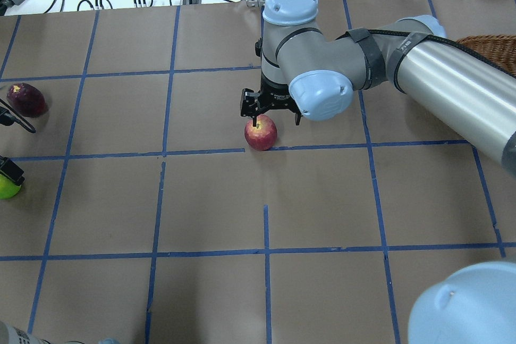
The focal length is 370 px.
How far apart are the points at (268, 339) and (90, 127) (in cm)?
65.2
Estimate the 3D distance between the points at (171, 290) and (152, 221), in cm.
15.4
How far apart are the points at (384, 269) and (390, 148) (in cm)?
27.7
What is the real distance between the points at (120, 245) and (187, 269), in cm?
16.0
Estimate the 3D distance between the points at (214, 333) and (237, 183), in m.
0.31
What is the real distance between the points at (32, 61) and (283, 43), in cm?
85.3
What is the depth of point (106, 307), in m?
0.76
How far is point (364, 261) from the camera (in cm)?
76.8
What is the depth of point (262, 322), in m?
0.72
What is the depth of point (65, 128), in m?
0.94
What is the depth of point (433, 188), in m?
0.83
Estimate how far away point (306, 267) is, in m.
0.77
